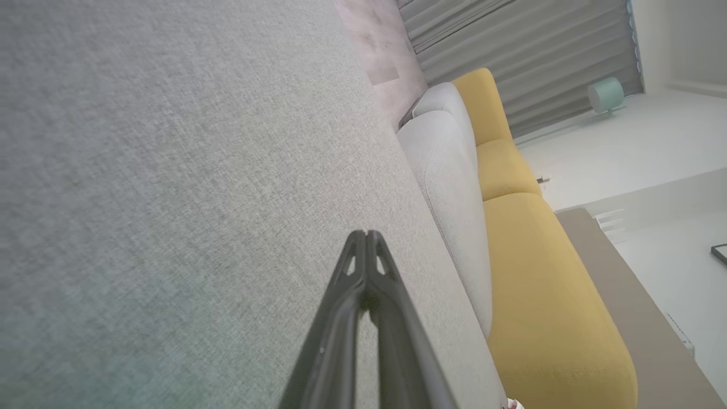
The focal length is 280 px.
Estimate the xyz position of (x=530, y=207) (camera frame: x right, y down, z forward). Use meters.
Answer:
(0.857, -0.044, 1.409)

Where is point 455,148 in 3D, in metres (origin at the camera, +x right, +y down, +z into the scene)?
(0.340, -0.251, 1.027)

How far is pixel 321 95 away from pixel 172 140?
0.443ft

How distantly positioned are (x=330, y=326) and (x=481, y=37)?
375.6 centimetres

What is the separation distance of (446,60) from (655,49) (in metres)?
2.057

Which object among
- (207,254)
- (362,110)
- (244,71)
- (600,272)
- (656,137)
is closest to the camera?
(207,254)

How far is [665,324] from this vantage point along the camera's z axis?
0.927 metres

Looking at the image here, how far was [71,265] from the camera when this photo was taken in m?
0.084

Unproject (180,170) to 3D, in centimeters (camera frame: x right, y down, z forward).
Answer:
(-7.8, -1.9, 11.7)

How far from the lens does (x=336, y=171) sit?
0.210 meters

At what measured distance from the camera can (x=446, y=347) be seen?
295 mm

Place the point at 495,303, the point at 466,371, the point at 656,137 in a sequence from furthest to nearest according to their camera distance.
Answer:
1. the point at 656,137
2. the point at 495,303
3. the point at 466,371

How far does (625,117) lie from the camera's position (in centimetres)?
250.0

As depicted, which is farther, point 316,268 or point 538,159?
point 538,159

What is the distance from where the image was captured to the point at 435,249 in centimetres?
37.1

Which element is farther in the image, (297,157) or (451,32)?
(451,32)

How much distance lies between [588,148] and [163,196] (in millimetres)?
3011

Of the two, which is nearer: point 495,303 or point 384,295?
point 384,295

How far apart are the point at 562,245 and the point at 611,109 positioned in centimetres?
235.3

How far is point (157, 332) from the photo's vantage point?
9.8cm

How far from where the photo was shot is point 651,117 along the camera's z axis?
2.269 m

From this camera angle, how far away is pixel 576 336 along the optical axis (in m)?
0.747

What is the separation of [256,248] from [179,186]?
4.3 centimetres
